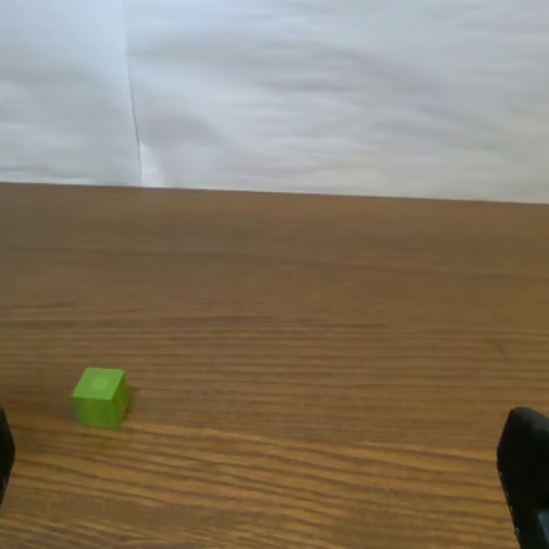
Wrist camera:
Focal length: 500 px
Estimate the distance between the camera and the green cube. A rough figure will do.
Around 0.30 m.
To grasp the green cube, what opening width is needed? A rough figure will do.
0.03 m
